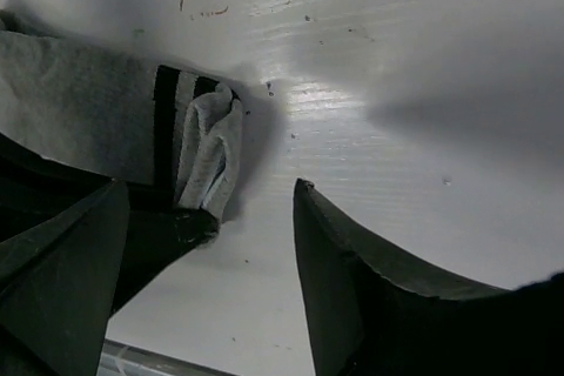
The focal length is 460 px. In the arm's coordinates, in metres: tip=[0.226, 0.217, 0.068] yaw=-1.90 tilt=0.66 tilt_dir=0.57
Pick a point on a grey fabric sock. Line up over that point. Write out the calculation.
Grey fabric sock: pixel (118, 115)
Going straight down, the gripper lands at: (287, 125)
Gap right in the image ≈ -0.091 m
Gap up in the image ≈ -0.014 m, after correcting for the viewing angle (in raw pixels, the point is above the landing spot)
Image right, in the arm's axes = (cos(yaw), sin(yaw)) = (cos(-1.90), sin(-1.90)) = (-0.323, -0.946)
Image up, in the arm's axes = (-sin(yaw), cos(yaw)) = (0.946, -0.323)
Move = gap right × image right + gap up × image up = -0.091 × (-0.323, -0.946) + (-0.014) × (0.946, -0.323) = (0.016, 0.091) m
Goal = tip + move = (0.226, 0.217) + (0.016, 0.091) = (0.242, 0.308) m
Length of the move = √(0.016² + 0.091²) = 0.092 m
Lined up already (within 0.02 m)? 0.092 ≥ 0.02, so no
